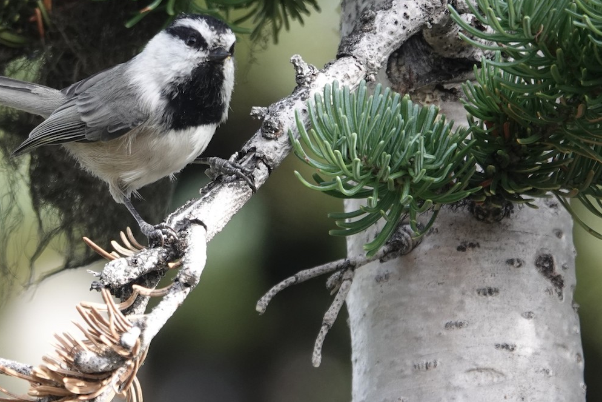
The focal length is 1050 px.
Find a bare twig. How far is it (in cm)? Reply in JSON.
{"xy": [340, 280], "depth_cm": 34.4}
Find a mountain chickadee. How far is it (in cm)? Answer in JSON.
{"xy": [129, 108], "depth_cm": 45.0}
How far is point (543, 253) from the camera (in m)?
0.343
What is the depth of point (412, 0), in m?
0.350
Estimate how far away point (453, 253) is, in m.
0.345
